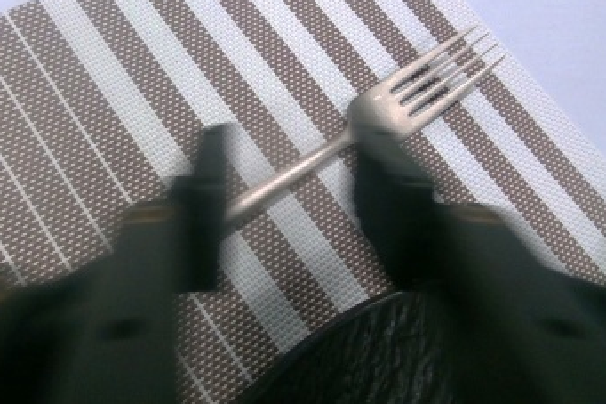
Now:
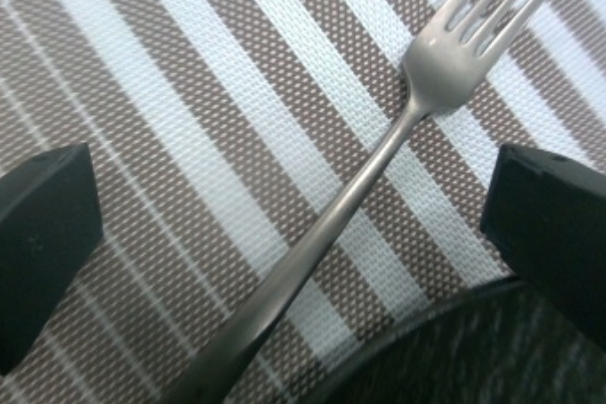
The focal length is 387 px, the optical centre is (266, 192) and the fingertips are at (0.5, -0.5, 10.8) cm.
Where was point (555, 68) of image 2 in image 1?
[485, 138]
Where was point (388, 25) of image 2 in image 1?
[339, 87]
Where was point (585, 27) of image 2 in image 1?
[509, 110]
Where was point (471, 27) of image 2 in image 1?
[411, 97]
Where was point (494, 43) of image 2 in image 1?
[429, 110]
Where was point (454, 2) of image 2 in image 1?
[398, 77]
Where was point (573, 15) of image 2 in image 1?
[500, 103]
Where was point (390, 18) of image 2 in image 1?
[341, 82]
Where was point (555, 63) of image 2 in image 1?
[485, 135]
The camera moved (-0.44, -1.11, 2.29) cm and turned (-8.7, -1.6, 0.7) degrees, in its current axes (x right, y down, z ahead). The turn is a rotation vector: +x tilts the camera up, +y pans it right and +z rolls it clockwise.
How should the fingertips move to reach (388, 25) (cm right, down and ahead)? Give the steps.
Match in image 1: (339, 87)
Lens distortion: small
Corrected for the turn = (339, 87) rotated by (8.7, 1.6, -0.7) degrees = (353, 19)
Disparity in x = 353 - 388 = -35 px
Pixels from centre = 353 - 266 = 87 px
Depth = (focal length * move right - pixels from centre * move ahead) / disparity = (387 * (-0.44) - 87 * 2.29) / (-35) = (-170.28 - 199.23) / (-35) = -369.51 / (-35) = 10.6 cm
Right of the camera = (x - centre x) * depth / focal length = (388 - 266) * 10.6 / 387 = 3.3 cm
Down from the camera = (y - centre y) * depth / focal length = (25 - 192) * 10.6 / 387 = -4.6 cm
Offset = (right, down, depth) - fingertips = (3.3, -4.6, 10.6) - (0.5, -0.5, 10.8) = (2.8, -4.1, -0.2) cm
Between the fingers? no
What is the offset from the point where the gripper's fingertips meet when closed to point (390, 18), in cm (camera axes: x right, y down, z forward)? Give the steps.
Match in image 1: (341, 82)
Lens distortion: small
Corrected for the turn = (341, 82) rotated by (8.7, 1.6, -0.7) degrees = (355, 13)
Disparity in x = 355 - 390 = -35 px
Pixels from centre = 355 - 266 = 89 px
Depth = (focal length * move right - pixels from centre * move ahead) / disparity = (387 * (-0.44) - 89 * 2.29) / (-35) = (-170.28 - 203.81) / (-35) = -374.09 / (-35) = 10.7 cm
Right of the camera = (x - centre x) * depth / focal length = (390 - 266) * 10.7 / 387 = 3.4 cm
Down from the camera = (y - centre y) * depth / focal length = (18 - 192) * 10.7 / 387 = -4.8 cm
Offset = (right, down, depth) - fingertips = (3.4, -4.8, 10.7) - (0.5, -0.5, 10.8) = (2.9, -4.3, -0.1) cm
Between the fingers? no
